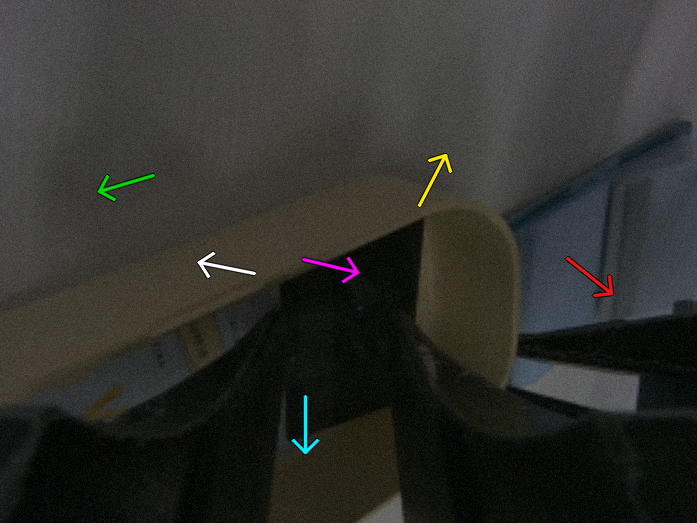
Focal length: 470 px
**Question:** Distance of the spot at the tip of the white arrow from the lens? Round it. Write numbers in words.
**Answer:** Twelve centimetres.

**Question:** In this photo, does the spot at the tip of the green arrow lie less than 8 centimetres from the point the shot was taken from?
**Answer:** No.

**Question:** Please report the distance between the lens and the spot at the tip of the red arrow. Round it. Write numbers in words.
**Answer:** Twenty-six centimetres.

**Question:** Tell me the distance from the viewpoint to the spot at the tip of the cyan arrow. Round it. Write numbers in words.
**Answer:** Seventeen centimetres.

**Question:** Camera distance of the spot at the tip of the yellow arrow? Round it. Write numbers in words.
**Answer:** Seventeen centimetres.

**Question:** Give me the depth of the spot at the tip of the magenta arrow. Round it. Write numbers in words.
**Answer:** Fifteen centimetres.

